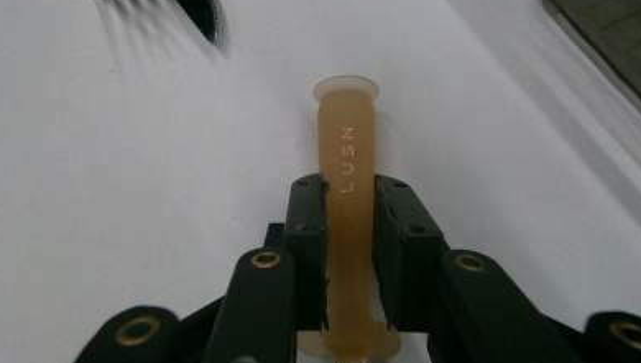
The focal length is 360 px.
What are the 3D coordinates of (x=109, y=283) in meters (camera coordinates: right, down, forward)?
(-0.062, 0.030, 0.103)

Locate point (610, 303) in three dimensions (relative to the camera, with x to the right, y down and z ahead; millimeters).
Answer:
(85, 36, 107)

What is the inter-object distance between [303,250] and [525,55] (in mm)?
117

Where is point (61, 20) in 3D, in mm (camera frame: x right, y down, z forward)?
(-98, -61, 131)

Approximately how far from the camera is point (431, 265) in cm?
6.9

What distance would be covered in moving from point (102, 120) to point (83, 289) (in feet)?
0.180

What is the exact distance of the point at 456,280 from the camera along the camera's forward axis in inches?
2.44

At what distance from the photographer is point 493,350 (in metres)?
0.047

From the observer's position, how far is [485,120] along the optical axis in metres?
0.124

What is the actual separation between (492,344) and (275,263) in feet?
0.120

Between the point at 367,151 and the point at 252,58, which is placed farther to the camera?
the point at 252,58

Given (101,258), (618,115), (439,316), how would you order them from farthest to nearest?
(618,115), (101,258), (439,316)

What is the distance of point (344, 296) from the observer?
0.081m

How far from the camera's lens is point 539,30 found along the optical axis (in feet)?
0.446

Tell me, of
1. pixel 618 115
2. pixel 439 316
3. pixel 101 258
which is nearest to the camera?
pixel 439 316

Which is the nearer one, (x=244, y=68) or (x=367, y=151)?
(x=367, y=151)

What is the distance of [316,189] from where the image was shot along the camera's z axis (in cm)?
8.6

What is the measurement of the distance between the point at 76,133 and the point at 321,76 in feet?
0.280

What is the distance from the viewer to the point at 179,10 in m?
0.134

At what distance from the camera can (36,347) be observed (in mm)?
97

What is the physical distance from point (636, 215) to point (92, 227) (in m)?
0.171
